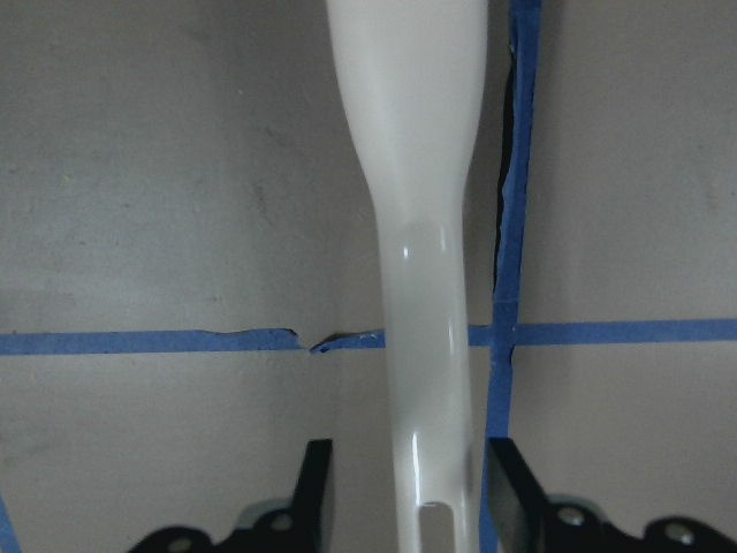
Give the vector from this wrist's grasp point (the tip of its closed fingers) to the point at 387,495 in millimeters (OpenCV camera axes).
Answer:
(-5, 44, 89)

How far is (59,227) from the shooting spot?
20.1 cm

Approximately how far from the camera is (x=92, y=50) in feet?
0.58

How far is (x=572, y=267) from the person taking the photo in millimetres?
204

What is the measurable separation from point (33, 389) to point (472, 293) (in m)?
0.19

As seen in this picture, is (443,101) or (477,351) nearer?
(443,101)

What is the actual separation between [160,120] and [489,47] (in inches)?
4.52

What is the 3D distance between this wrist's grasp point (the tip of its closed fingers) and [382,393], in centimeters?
6.9

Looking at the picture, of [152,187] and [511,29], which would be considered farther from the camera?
[152,187]

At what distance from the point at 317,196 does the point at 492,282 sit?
2.95 inches

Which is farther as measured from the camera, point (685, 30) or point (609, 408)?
point (609, 408)

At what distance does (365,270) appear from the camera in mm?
205

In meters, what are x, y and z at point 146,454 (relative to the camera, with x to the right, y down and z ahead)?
(-0.104, 0.082, 0.241)

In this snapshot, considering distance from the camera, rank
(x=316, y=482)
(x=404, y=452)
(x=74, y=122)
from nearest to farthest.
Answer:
1. (x=316, y=482)
2. (x=404, y=452)
3. (x=74, y=122)

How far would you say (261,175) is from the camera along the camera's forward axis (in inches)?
7.57

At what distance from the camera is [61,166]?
0.19m

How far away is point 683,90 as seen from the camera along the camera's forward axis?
17.9cm

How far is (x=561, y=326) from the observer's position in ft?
0.70

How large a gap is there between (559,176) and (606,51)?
0.141 ft

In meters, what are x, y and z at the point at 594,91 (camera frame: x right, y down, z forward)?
(0.074, -0.061, 0.180)

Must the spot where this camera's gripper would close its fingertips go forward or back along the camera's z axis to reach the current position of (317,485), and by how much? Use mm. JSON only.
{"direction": "back", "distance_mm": 30}

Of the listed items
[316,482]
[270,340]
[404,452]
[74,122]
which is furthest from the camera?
[270,340]

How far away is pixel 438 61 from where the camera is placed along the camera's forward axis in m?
0.13

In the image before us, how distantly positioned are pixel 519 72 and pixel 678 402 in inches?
6.11

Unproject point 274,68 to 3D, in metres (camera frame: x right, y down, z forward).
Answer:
(-0.034, -0.069, 0.178)

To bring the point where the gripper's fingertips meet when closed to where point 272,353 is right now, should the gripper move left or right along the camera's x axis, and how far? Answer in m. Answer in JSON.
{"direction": "left", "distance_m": 0.053}
